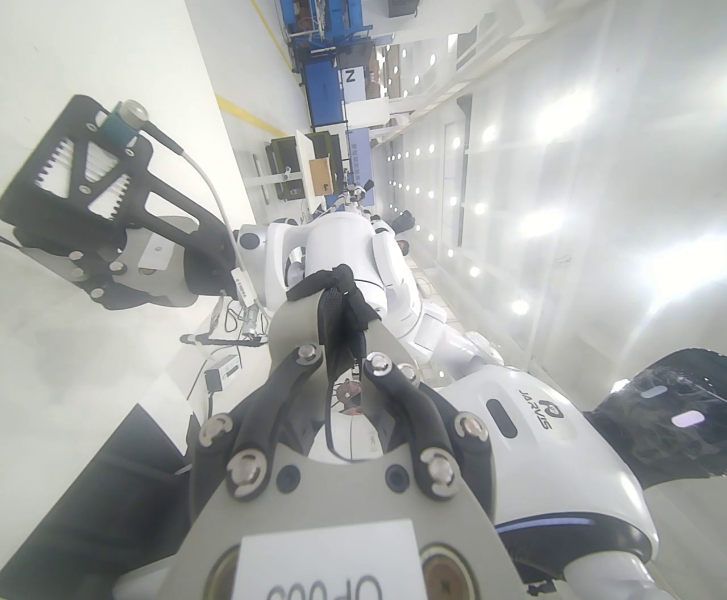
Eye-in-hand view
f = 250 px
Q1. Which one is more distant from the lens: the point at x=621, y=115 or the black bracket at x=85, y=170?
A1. the point at x=621, y=115

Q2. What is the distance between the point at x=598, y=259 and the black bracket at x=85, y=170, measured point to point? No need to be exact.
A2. about 484 centimeters

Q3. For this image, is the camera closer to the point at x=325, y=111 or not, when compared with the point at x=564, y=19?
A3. no

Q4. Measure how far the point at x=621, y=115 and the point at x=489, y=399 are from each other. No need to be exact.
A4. about 454 centimeters

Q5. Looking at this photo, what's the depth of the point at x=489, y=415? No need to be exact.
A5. about 44 centimeters

